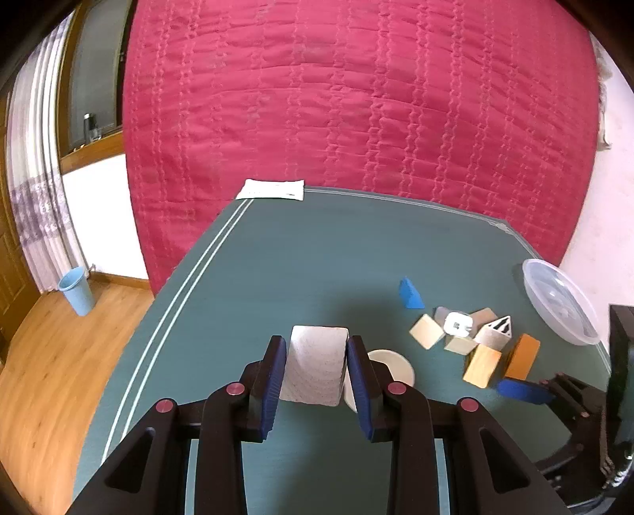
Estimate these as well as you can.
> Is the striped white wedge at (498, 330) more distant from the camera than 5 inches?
yes
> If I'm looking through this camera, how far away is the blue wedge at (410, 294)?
Roughly 10.4 inches.
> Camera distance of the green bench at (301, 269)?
12.6 inches from the camera.
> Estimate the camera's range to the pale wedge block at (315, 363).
Close to 4.4 inches.
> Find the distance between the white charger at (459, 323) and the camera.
Looks like 8.4 inches.
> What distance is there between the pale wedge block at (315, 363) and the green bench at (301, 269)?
approx 8.5 inches
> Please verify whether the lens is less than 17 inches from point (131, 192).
no
